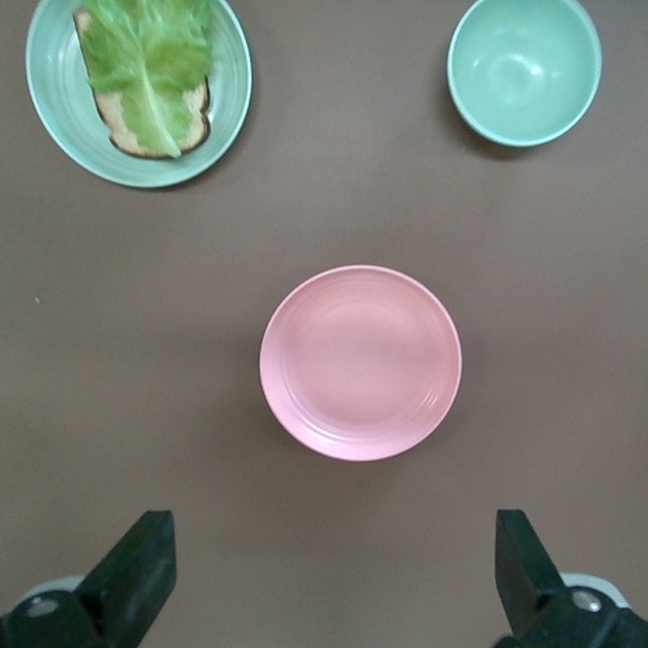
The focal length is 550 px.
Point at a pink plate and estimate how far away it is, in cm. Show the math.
Pixel: (361, 346)
Edges: (260, 363), (460, 363)
Span in pixels = 460 - 260 = 200 px
Real span ~ 19.7 cm
Depth = focal length * real span / span in pixels = 550 * 19.7 / 200 = 54.2 cm
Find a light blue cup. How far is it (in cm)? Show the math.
Pixel: (525, 54)
Edges: (447, 64), (600, 64)
Span in pixels = 600 - 447 = 153 px
Real span ~ 13.4 cm
Depth = focal length * real span / span in pixels = 550 * 13.4 / 153 = 48.2 cm
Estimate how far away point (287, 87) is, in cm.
51.4
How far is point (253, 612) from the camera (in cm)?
60.0
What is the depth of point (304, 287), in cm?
52.6
